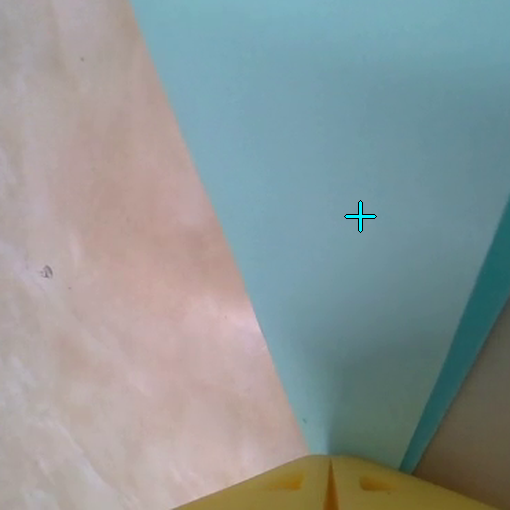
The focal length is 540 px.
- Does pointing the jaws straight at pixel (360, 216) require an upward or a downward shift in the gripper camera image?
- Up.
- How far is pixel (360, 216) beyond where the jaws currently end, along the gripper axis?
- Roughly 6 mm.
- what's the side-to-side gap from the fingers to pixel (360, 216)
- Right 3 mm.
